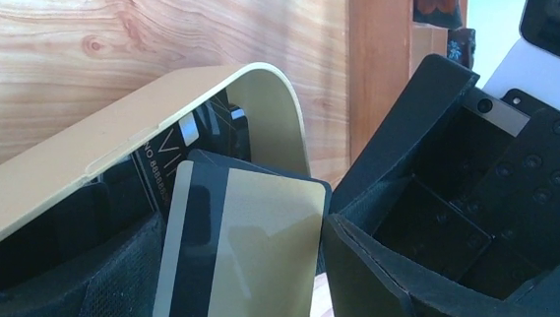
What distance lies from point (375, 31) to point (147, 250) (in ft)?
0.918

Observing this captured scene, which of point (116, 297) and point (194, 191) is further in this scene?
point (194, 191)

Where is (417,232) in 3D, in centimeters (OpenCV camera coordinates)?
(5.9, 3.2, 18.7)

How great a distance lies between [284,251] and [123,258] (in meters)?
0.054

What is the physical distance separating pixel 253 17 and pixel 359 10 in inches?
5.84

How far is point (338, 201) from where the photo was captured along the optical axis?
0.535 ft

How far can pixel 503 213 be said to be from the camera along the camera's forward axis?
6.61 inches

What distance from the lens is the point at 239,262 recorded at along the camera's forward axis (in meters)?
0.129

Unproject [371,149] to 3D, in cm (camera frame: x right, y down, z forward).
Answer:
(3.6, -0.4, 17.2)

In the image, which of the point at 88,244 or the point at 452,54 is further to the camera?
the point at 452,54

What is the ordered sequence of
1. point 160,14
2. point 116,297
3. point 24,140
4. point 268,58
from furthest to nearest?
point 268,58, point 160,14, point 24,140, point 116,297

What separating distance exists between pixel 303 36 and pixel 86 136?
19.7cm

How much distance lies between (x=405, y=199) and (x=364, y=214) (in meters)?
0.027

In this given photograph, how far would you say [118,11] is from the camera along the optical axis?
14.9 cm

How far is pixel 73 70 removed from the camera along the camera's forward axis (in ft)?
0.442

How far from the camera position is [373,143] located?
0.569 feet

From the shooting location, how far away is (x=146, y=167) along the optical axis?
0.139 metres

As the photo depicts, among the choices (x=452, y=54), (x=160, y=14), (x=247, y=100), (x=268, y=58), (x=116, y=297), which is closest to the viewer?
(x=116, y=297)

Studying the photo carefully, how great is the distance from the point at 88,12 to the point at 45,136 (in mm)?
45

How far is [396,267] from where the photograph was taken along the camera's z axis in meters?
0.096

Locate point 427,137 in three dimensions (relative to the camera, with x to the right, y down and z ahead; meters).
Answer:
(0.057, -0.008, 0.172)

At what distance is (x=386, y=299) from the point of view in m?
0.082
